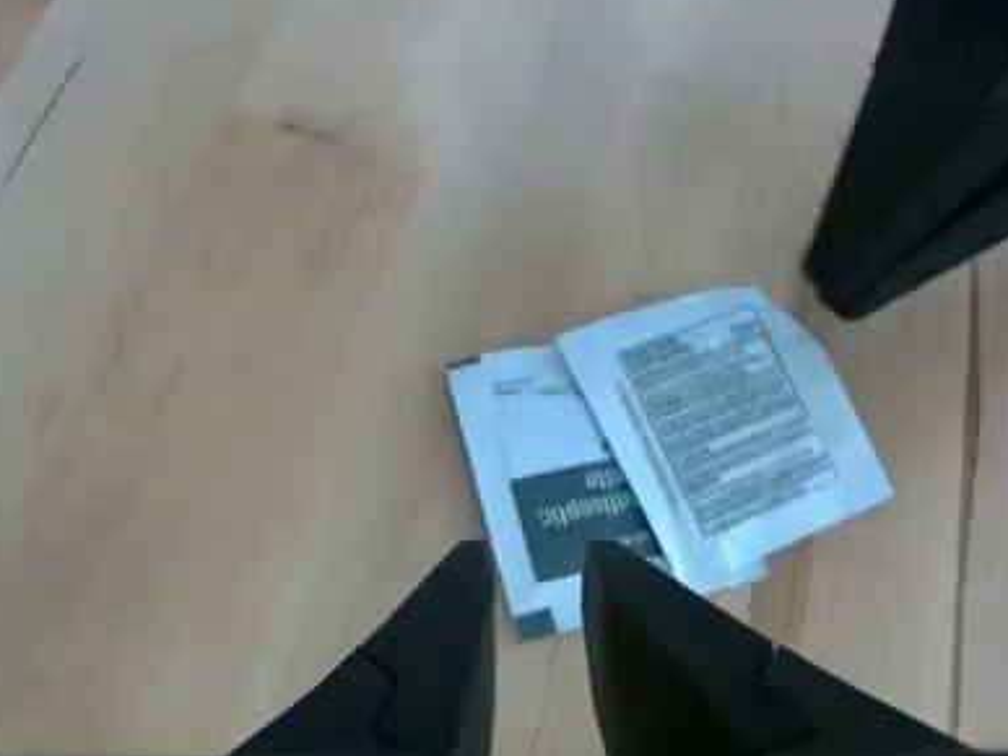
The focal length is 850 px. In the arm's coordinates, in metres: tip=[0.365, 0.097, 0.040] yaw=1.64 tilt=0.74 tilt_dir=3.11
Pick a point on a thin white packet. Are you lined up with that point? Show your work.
Thin white packet: pixel (559, 500)
Going straight down, the gripper lands at: (509, 646)
Offset right in the image ~ 0.010 m
Offset up in the image ~ 0.027 m
Image right, in the arm's axes = (cos(yaw), sin(yaw)) = (cos(1.64), sin(1.64)) = (-0.069, 0.998)
Image up, in the arm's axes = (-sin(yaw), cos(yaw)) = (-0.998, -0.069)
Move = offset right * image right + offset up * image up = 0.010 * (-0.069, 0.998) + 0.027 * (-0.998, -0.069) = (-0.028, 0.008) m
Goal = tip + move = (0.365, 0.097) + (-0.028, 0.008) = (0.337, 0.105) m
Distance to move = sqrt((-0.028)**2 + 0.008**2) = 0.029 m
Lined up (within 0.02 m)? 0.029 >= 0.02, so no
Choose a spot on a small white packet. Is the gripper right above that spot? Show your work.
Small white packet: pixel (707, 380)
Going straight down, the gripper lands at: (509, 646)
Offset right in the image ~ 0.042 m
Offset up in the image ~ 0.055 m
Image right, in the arm's axes = (cos(yaw), sin(yaw)) = (cos(1.64), sin(1.64)) = (-0.069, 0.998)
Image up, in the arm's axes = (-sin(yaw), cos(yaw)) = (-0.998, -0.069)
Move = offset right * image right + offset up * image up = 0.042 * (-0.069, 0.998) + 0.055 * (-0.998, -0.069) = (-0.058, 0.038) m
Goal = tip + move = (0.365, 0.097) + (-0.058, 0.038) = (0.307, 0.135) m
Distance to move = sqrt((-0.058)**2 + 0.038**2) = 0.069 m
Lined up (within 0.02 m)? 0.069 >= 0.02, so no
